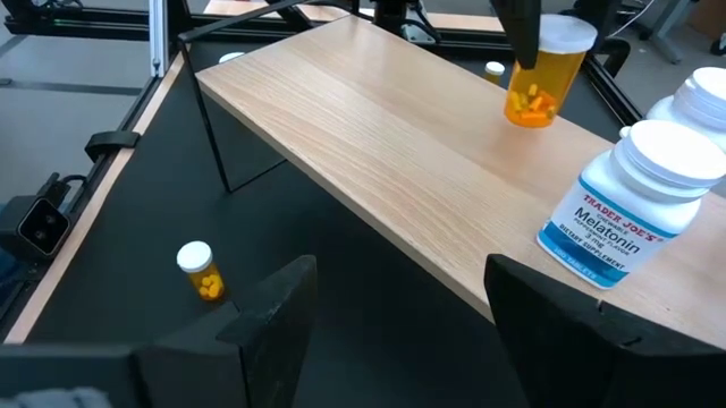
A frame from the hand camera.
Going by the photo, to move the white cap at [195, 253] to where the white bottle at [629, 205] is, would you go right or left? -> Right
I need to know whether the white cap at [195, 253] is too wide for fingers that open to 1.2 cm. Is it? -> Yes
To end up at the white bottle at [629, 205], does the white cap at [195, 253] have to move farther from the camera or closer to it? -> Closer
